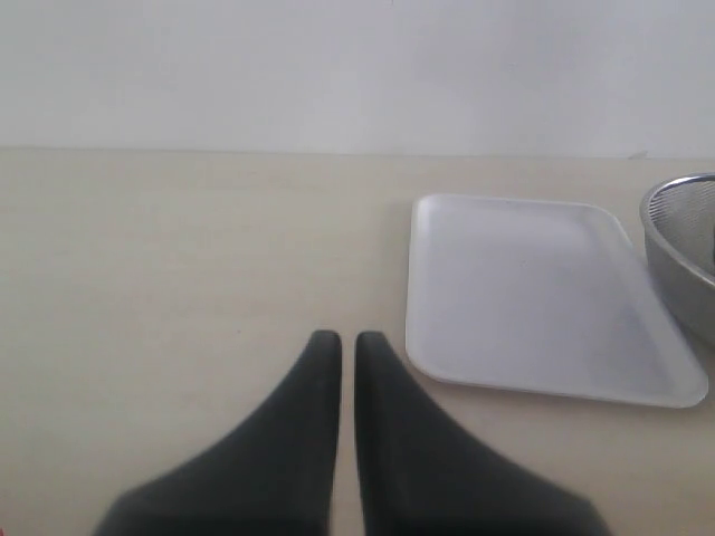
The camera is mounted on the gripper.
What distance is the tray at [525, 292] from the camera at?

About 17.5 inches

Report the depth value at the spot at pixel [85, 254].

About 18.5 inches

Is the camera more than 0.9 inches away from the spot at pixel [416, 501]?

Yes

